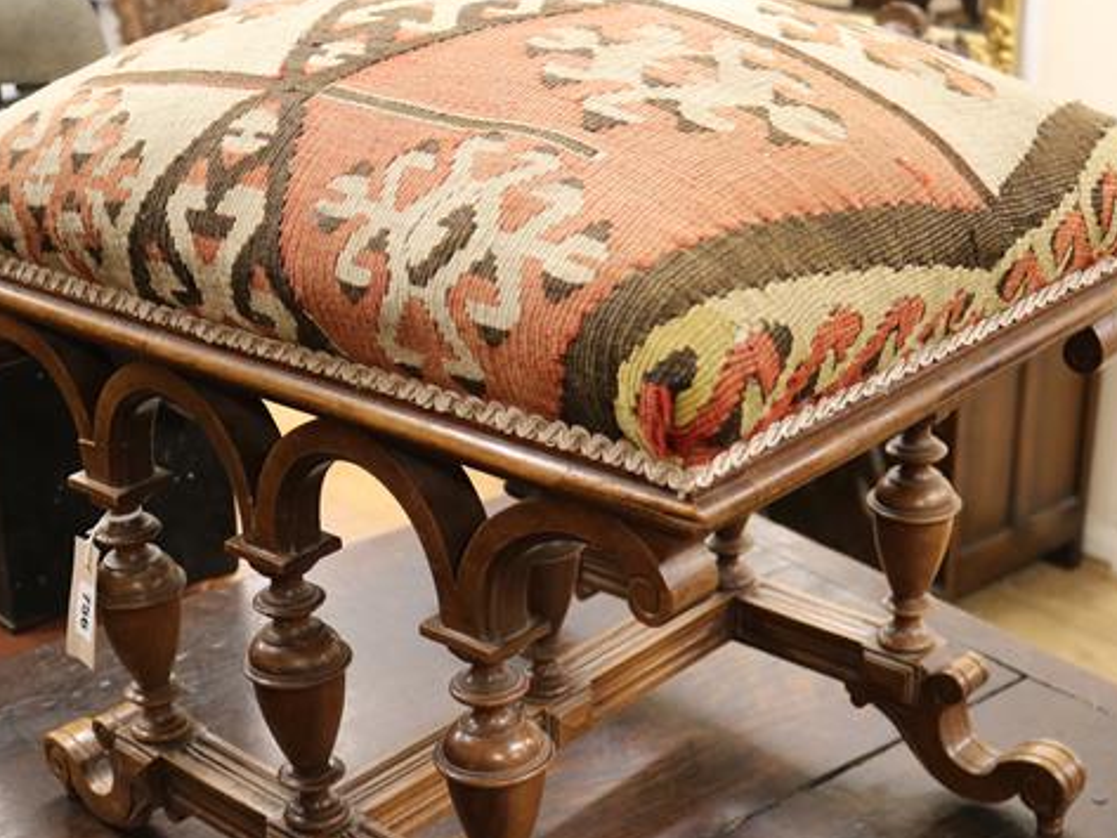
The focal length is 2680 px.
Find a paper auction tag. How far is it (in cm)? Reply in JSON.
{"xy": [83, 605], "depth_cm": 161.9}
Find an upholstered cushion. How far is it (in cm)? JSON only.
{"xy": [556, 204], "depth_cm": 127.6}
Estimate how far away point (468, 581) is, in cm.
138.7
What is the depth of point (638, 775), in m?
1.819
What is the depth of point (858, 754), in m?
1.840
